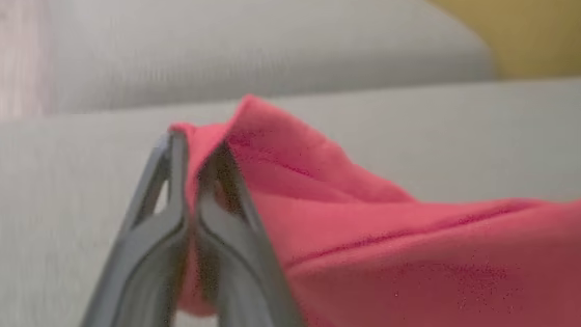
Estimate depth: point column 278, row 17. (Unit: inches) 24.7 in.
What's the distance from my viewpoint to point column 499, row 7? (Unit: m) 0.767 m.
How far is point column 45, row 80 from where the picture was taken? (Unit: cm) 107.1 cm.
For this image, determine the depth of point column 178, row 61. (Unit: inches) 21.0 in.
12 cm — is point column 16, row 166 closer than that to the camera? Nope.
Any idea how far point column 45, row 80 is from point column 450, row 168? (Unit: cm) 98.4 cm.
